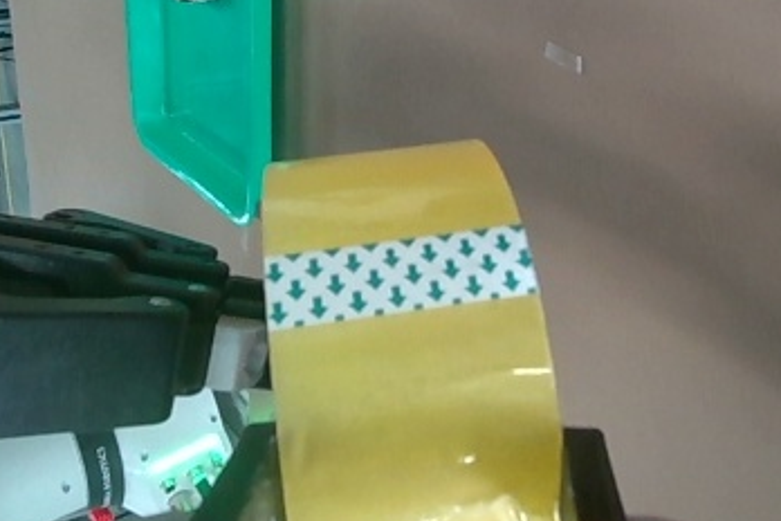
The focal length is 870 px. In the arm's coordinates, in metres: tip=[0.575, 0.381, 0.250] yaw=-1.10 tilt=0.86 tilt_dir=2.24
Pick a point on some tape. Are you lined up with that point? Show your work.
Tape: pixel (420, 423)
Spot straight below the gripper: (462, 458)
Error right in the picture ≈ -0.007 m
Error up in the picture ≈ 0.006 m
Picture right, in the arm's axes = (cos(yaw), sin(yaw)) = (cos(-1.10), sin(-1.10)) = (0.454, -0.891)
Picture up, in the arm's axes = (-sin(yaw), cos(yaw)) = (0.891, 0.454)
Move = error right × picture right + error up × picture up = -0.007 × (0.454, -0.891) + 0.006 × (0.891, 0.454) = (0.002, 0.009) m
Goal = tip + move = (0.575, 0.381) + (0.002, 0.009) = (0.577, 0.390) m
Length of the move = √(0.002² + 0.009²) = 0.009 m
Lined up (within 0.02 m)? 0.009 < 0.02, so yes
